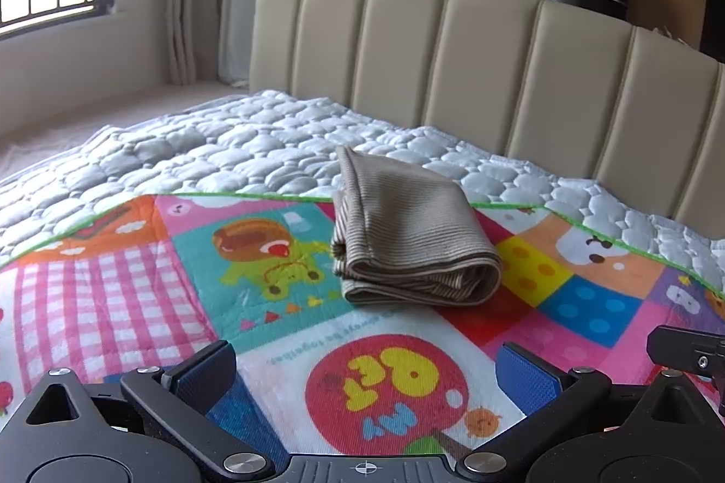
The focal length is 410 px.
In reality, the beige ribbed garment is 0.143 m wide.
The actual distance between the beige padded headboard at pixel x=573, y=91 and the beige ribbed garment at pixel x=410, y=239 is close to 0.497 m.
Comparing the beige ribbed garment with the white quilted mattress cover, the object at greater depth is the white quilted mattress cover.
